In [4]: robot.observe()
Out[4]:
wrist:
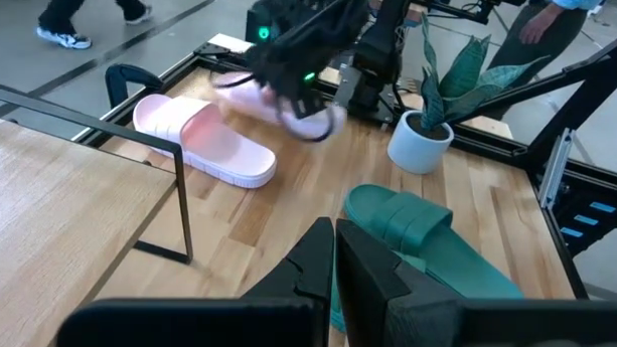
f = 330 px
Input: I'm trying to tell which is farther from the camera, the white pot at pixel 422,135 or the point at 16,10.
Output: the point at 16,10
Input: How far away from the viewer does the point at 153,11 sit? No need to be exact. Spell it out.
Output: three thousand seventy-one millimetres
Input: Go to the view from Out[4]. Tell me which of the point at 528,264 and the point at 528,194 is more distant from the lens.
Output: the point at 528,194
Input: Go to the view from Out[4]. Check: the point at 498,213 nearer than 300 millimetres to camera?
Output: nope
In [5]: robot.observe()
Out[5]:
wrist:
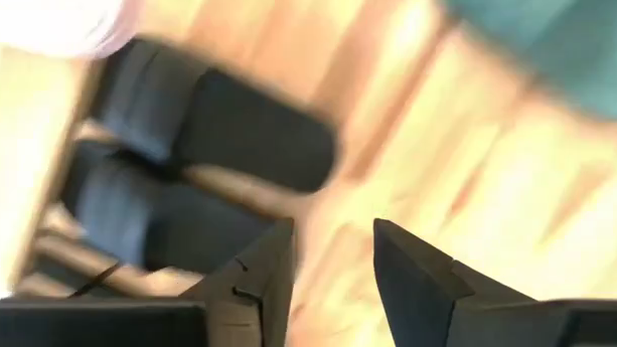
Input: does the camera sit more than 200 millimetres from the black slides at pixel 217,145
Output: yep
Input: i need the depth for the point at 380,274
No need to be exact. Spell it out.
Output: ninety-three millimetres
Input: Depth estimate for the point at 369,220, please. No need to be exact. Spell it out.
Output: three hundred forty-eight millimetres
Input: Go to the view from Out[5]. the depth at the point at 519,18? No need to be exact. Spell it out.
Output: two hundred seventy-two millimetres
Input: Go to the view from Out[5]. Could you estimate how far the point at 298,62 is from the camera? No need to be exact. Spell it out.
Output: three hundred twenty-one millimetres
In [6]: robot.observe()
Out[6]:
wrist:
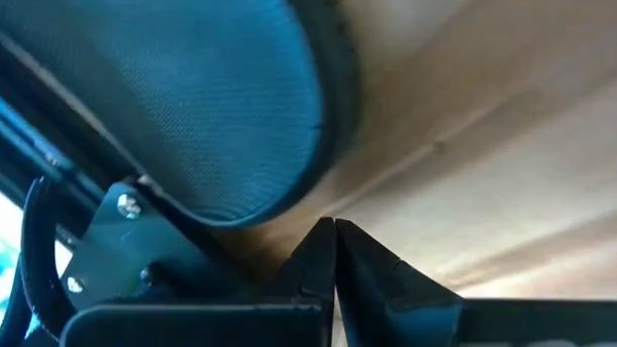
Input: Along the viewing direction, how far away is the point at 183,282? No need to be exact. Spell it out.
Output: one hundred thirty-seven millimetres
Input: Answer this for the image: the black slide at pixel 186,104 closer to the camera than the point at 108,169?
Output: yep
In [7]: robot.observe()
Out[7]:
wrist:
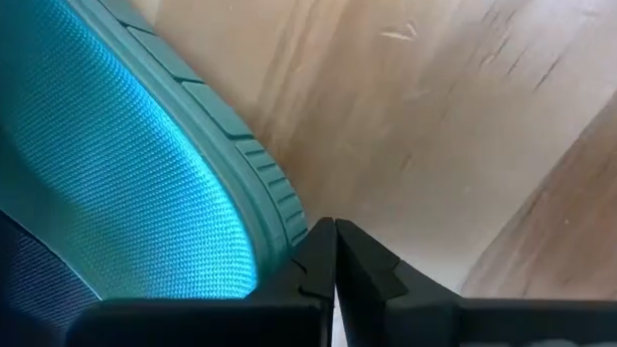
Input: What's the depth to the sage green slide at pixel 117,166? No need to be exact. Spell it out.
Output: one hundred thirteen millimetres
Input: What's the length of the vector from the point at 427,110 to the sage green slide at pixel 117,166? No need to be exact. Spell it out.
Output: one hundred five millimetres
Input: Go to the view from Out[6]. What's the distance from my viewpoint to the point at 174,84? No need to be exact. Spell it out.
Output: one hundred eight millimetres
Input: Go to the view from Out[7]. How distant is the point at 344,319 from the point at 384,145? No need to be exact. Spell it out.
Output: fifty-three millimetres
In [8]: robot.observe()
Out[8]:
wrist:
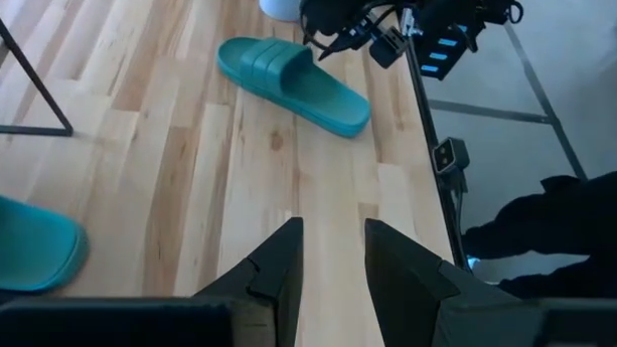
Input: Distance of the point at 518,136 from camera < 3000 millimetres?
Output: yep
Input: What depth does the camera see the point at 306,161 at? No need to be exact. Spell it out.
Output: four hundred eighty-seven millimetres
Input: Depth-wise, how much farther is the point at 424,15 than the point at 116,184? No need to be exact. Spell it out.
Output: three hundred forty-one millimetres
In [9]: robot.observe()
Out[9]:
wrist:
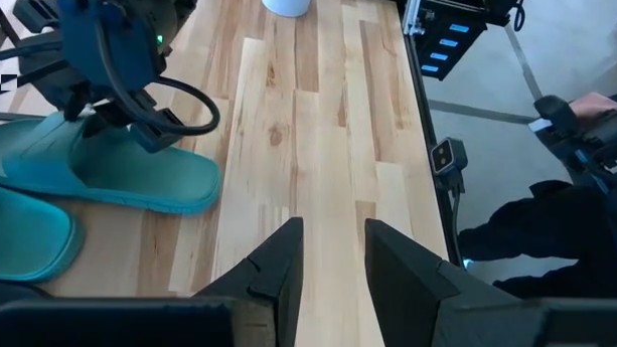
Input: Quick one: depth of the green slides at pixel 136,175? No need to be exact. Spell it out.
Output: four hundred millimetres
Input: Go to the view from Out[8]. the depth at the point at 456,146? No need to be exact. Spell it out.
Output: four hundred eighty-seven millimetres
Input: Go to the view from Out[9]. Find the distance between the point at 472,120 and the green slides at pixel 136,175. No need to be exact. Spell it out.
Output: one thousand seven hundred seventy-two millimetres
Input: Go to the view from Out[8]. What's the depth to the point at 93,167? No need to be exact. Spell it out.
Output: four hundred fifteen millimetres
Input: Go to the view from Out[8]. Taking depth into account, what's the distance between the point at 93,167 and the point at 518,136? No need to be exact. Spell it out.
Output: one thousand nine hundred seventy millimetres
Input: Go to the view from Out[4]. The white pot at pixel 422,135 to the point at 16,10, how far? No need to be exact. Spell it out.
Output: three thousand four hundred fifty-two millimetres
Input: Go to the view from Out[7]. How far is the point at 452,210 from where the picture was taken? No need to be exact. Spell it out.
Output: one hundred two millimetres
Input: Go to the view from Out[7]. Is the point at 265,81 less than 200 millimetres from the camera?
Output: yep
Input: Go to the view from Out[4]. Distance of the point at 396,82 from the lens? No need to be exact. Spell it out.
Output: six hundred ninety-seven millimetres
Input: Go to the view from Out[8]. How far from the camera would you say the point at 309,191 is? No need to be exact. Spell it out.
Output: four hundred sixty-five millimetres
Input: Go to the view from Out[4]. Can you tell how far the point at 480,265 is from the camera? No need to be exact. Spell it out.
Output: four hundred twenty-one millimetres
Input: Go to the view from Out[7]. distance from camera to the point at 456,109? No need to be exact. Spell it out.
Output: ninety-four millimetres
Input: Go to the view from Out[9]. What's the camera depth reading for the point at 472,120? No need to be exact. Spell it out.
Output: one thousand seven hundred fifty-nine millimetres
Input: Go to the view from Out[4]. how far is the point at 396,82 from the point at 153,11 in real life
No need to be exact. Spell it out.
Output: three thousand one hundred eighty-two millimetres
